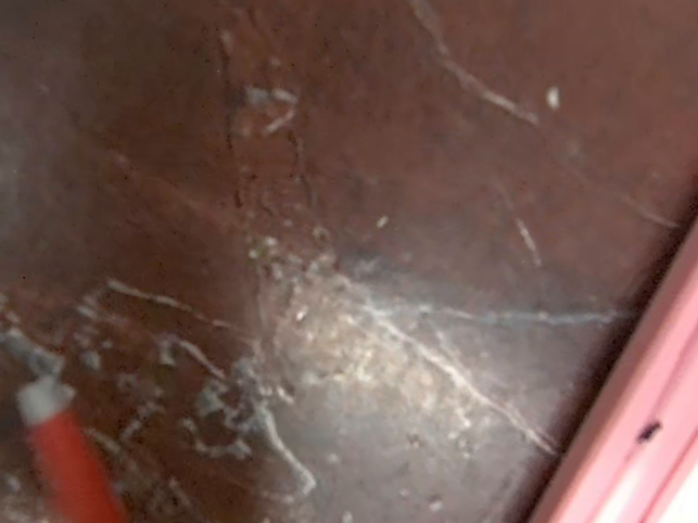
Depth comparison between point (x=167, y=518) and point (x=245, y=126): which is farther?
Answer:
That would be point (x=167, y=518).
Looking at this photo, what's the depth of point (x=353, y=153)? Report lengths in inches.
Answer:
Around 3 inches.
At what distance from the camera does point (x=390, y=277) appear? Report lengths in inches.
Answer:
That's 4 inches.
